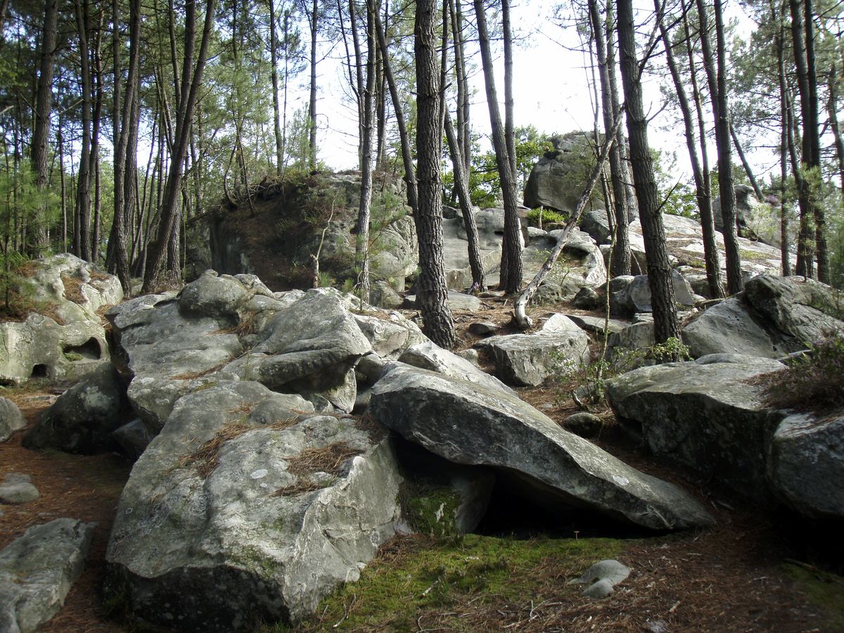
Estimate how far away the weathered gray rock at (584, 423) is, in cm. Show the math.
Opposite edges: (565, 417), (598, 434)
Real size ≈ 34.0 cm
Apparent size = sqrt((598 - 565)^2 + (434 - 417)^2) = 37 px
Focal length ≈ 530 px
Depth = focal length * real size / apparent size = 530 * 34.0 / 37 = 487.0 cm
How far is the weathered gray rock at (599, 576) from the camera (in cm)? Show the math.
Opposite edges: (581, 595), (624, 565)
Real size ≈ 27.8 cm
Apparent size = sqrt((624 - 581)^2 + (595 - 565)^2) = 52 px
Depth = focal length * real size / apparent size = 530 * 27.8 / 52 = 283.3 cm
